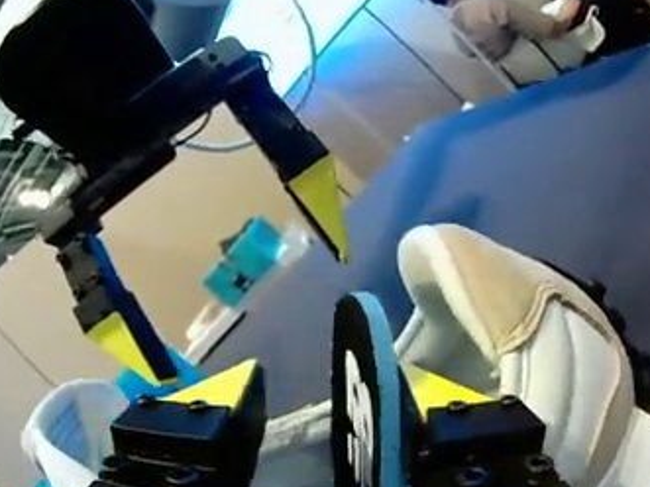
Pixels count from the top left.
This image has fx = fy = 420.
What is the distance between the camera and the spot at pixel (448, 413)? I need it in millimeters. 84
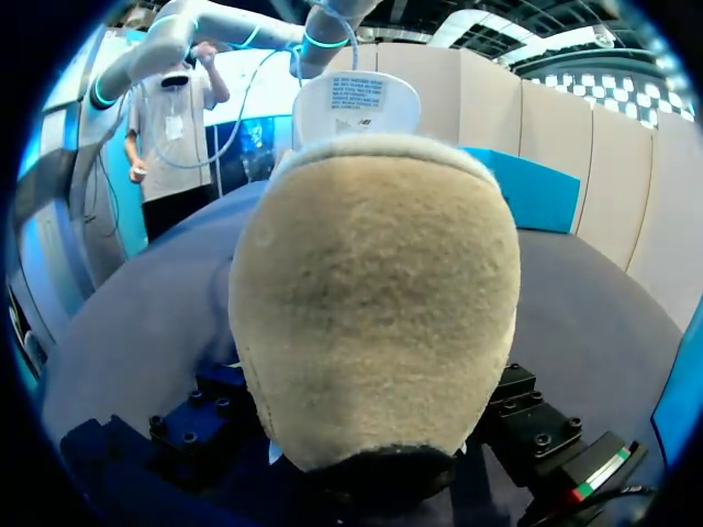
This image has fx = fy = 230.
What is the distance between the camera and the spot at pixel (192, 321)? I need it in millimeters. 155
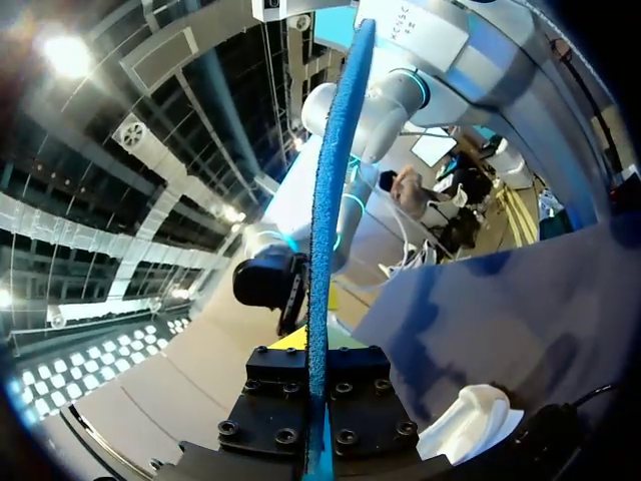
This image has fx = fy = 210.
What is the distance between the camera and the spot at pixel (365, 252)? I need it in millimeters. 2201
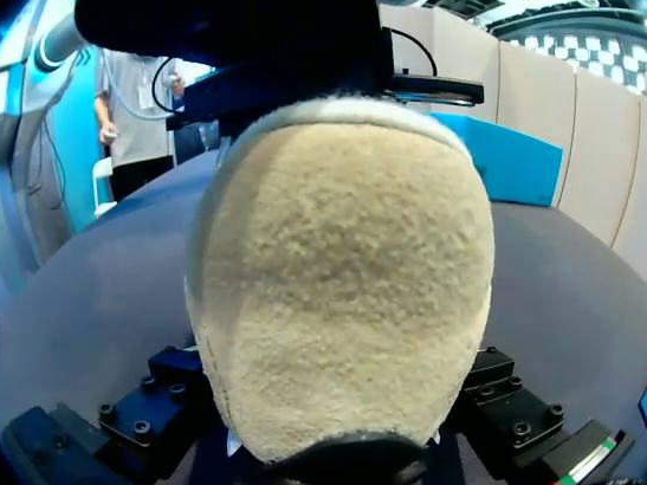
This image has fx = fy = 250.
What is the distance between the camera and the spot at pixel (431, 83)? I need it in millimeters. 70
